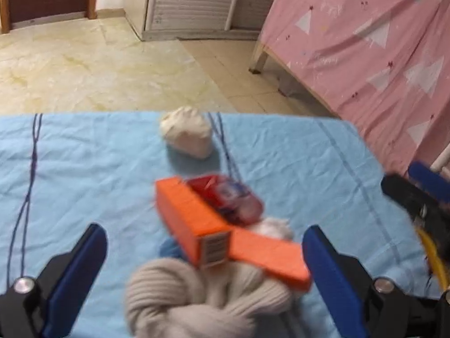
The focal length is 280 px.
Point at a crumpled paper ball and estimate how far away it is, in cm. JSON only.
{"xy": [185, 136], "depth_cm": 25.5}
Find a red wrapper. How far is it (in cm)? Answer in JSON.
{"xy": [228, 198], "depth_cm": 20.6}
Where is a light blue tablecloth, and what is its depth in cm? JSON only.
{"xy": [21, 190], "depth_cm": 20.9}
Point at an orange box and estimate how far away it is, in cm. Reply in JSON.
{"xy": [192, 224], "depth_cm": 16.4}
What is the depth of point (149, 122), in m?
0.302
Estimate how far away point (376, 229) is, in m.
0.271
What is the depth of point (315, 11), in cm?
139.1
